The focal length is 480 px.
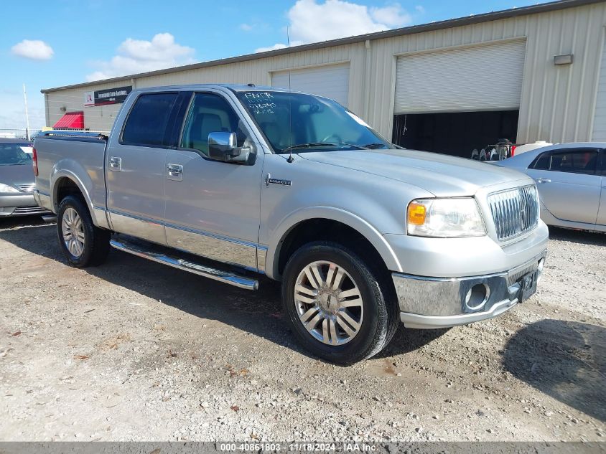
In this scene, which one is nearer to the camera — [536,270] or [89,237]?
[536,270]

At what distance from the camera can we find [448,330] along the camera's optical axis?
404 cm

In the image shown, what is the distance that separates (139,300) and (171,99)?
1983mm

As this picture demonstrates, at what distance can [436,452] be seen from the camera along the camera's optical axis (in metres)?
2.48

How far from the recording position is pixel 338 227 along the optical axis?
11.4 ft

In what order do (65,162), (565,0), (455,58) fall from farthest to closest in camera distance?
(455,58) > (565,0) > (65,162)

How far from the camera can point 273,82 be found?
18.0 metres

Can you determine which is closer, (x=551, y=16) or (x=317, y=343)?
(x=317, y=343)

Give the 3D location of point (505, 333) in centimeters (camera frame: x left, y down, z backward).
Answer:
(-165, 87, -394)

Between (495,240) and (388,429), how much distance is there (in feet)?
4.34

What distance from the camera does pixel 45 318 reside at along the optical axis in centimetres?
422

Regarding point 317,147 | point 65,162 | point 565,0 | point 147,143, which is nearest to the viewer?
point 317,147

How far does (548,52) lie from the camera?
1163cm

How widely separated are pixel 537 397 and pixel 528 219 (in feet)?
4.17

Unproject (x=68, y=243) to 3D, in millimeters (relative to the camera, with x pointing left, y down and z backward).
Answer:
(2881, 203, -5947)

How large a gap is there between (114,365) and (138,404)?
0.59 m

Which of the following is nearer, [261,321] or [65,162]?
[261,321]

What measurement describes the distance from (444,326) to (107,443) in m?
2.02

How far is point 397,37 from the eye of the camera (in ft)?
46.6

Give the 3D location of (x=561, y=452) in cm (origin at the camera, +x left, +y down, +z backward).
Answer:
(-133, 116, -249)

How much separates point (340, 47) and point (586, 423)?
48.1 ft

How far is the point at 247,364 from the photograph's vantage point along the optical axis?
3.40m

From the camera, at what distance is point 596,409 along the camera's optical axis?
2.87m
